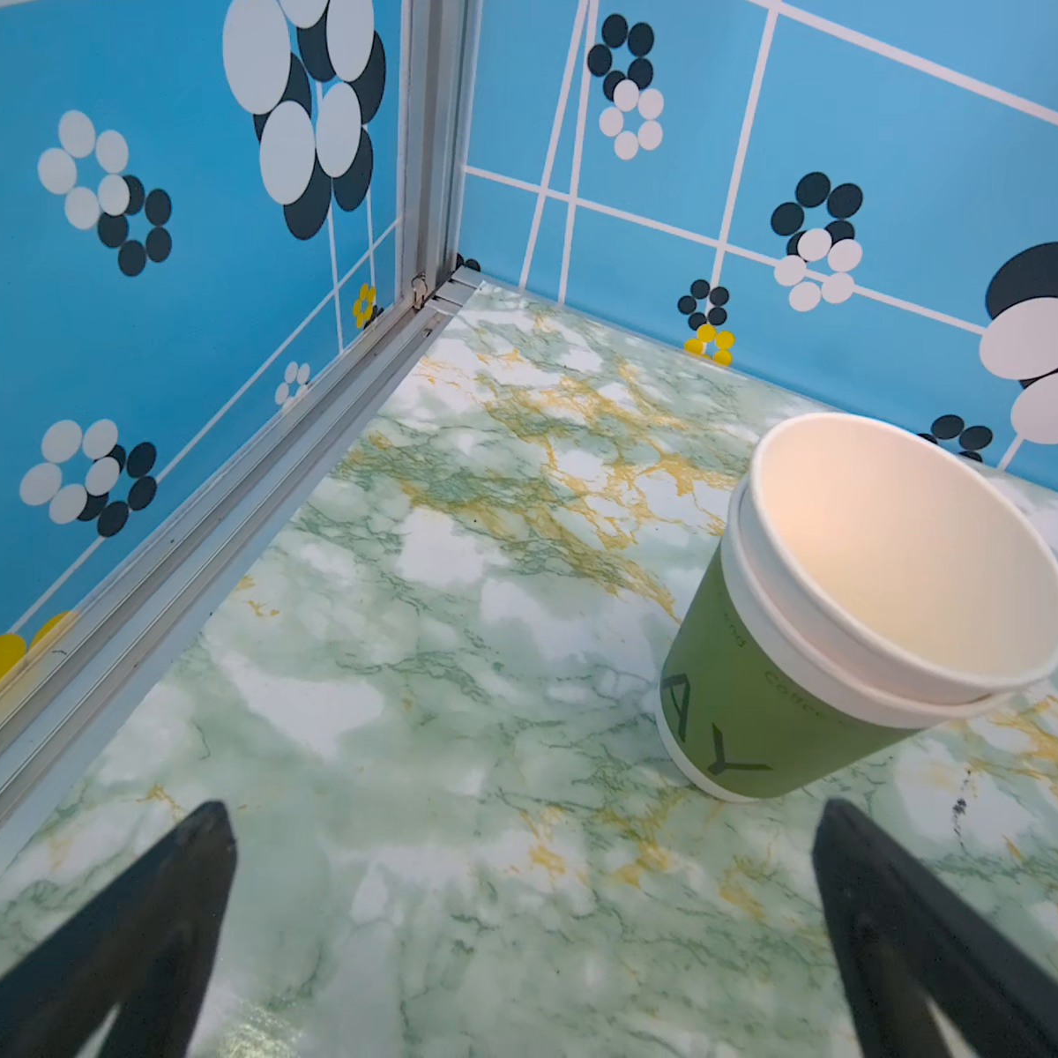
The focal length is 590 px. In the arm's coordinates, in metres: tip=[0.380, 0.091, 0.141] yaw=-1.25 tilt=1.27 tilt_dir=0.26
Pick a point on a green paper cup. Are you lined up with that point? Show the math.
Green paper cup: pixel (738, 695)
Spot straight below the gripper: (435, 980)
Offset right in the picture ≈ 0.083 m
Offset up in the picture ≈ 0.061 m
Picture right, in the arm's axes = (cos(yaw), sin(yaw)) = (cos(-1.25), sin(-1.25)) = (0.315, -0.949)
Picture up, in the arm's axes = (-sin(yaw), cos(yaw)) = (0.949, 0.315)
Move = offset right * picture right + offset up * picture up = 0.083 * (0.315, -0.949) + 0.061 * (0.949, 0.315) = (0.084, -0.060) m
New position = tip + move = (0.380, 0.091) + (0.084, -0.060) = (0.464, 0.031) m
Length of the move = sqrt(0.084^2 + (-0.060)^2) = 0.103 m
Lined up (within 0.02 m)? 0.103 >= 0.02, so no
